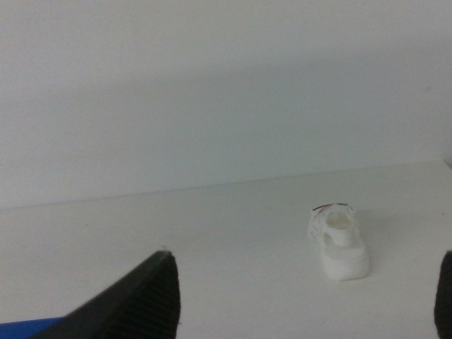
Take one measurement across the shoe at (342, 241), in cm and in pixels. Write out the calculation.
Real size ≈ 4.5 cm
Endpoints: (318, 249), (361, 235)
Size in the image = √((361 − 318)² + (249 − 235)²) = 45 px
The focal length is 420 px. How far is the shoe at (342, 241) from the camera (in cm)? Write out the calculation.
Depth = focal length × real size ÷ size in the image = 420 × 4.5 ÷ 45 = 42.0 cm
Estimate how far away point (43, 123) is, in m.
0.623
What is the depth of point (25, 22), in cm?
56.3
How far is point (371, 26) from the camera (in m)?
0.571
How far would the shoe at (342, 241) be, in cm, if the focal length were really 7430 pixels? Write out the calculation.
Depth = focal length × real size ÷ size in the image = 7430 × 4.5 ÷ 45 = 743.0 cm
